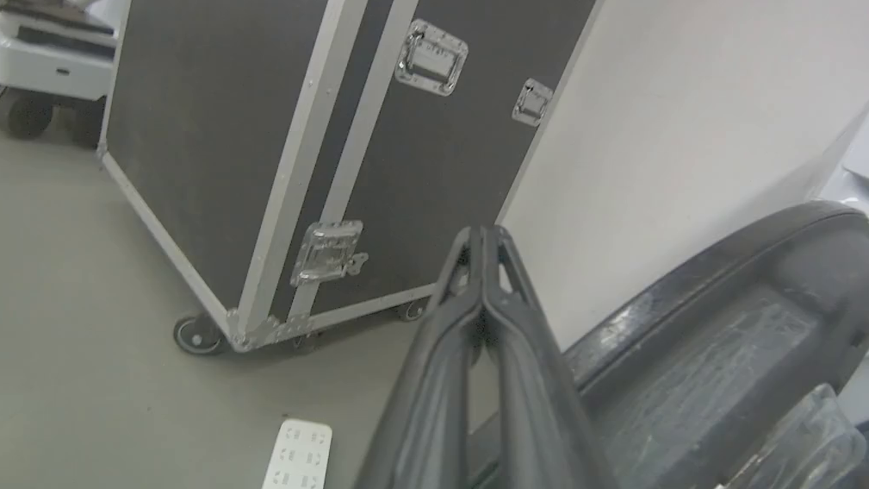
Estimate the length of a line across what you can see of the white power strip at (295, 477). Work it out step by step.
Real span ≈ 10.4 cm
Opposite edges: (265, 473), (325, 482)
Apparent span = √((325 − 265)² + (482 − 473)²) = 61 px
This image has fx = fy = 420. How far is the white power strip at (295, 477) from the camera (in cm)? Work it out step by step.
Distance from the camera = focal length × real span ÷ apparent span = 420 × 10.4 ÷ 61 = 71.6 cm
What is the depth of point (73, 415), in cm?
69.7
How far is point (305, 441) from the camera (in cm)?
80.9
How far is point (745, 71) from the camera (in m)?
0.94
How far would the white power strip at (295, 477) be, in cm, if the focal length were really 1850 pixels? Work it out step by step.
Distance from the camera = focal length × real span ÷ apparent span = 1850 × 10.4 ÷ 61 = 315.4 cm
